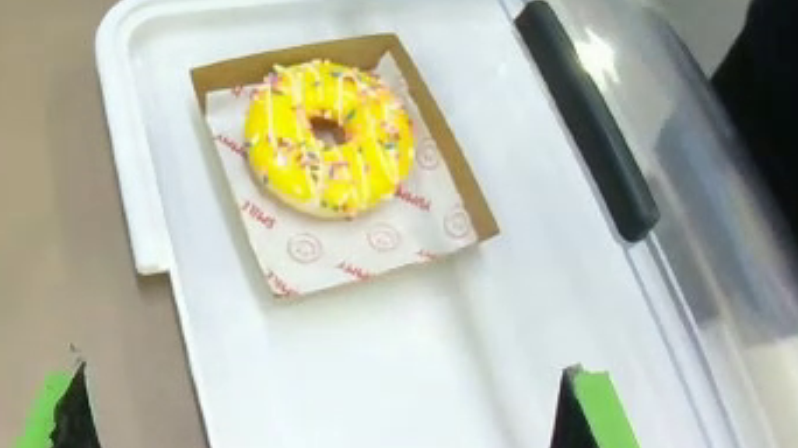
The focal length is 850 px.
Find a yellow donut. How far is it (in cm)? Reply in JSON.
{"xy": [330, 178], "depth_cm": 43.8}
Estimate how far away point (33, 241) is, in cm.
42.4
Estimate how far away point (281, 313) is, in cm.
42.0
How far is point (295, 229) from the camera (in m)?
0.443
